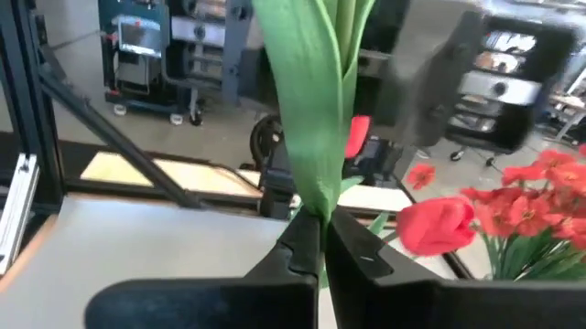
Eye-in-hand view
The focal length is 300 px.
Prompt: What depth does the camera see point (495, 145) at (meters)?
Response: roughly 0.143 m

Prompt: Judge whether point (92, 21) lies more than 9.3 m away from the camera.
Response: no

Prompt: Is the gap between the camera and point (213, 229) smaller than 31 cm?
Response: no

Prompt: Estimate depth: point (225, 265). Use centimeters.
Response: roughly 44.8 cm

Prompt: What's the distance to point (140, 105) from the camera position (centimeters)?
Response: roughly 237.1 cm

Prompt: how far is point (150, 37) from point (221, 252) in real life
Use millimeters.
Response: roughly 2052 mm

